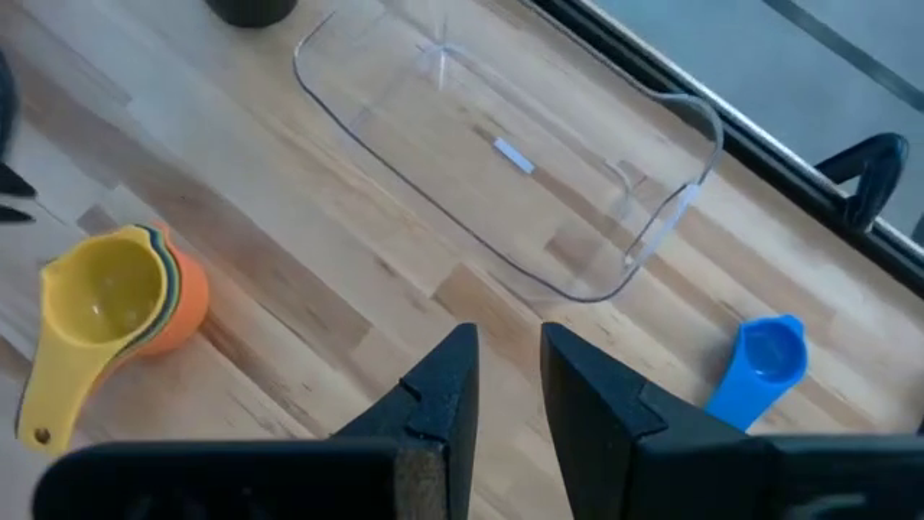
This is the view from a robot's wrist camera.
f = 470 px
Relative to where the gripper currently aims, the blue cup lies 0.218 m to the right and 0.152 m down.
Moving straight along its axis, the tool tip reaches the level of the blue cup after 0.220 m.
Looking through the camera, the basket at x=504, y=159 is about 0.404 m away.
